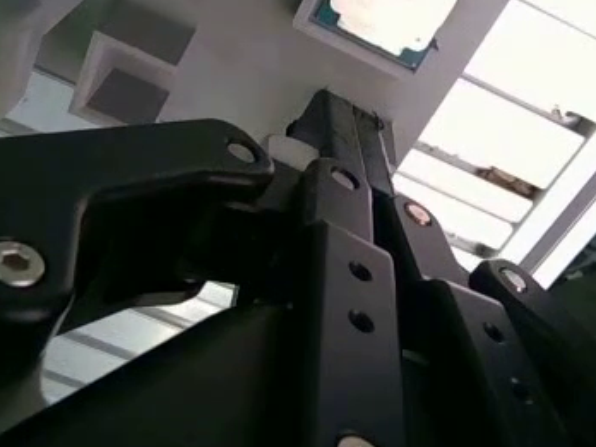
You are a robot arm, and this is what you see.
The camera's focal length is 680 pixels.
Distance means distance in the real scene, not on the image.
How far are the point at (309, 9) and the point at (24, 370) from each other? Use a full sentence.
distance from the point at (309, 9) to the point at (24, 370) is roughly 8.4 inches
Identify the one closer to the camera: the point at (24, 370) or the point at (351, 7). Use a full sentence.
Comparing the point at (24, 370) and the point at (351, 7), the smaller distance from the camera belongs to the point at (24, 370).
Of the point at (452, 218) and the point at (271, 315), which sits deeper in the scene? Use a full sentence.
Between the point at (452, 218) and the point at (271, 315), the more distant from the lens is the point at (452, 218).
What's the z-distance of the point at (309, 9) from the camera? Use a full sentence.
Seen from the camera, the point at (309, 9) lies at a depth of 10.2 inches.
Quick one: depth of the point at (447, 14)? Use a full sentence.
In this image, the depth of the point at (447, 14) is roughly 10.0 inches.
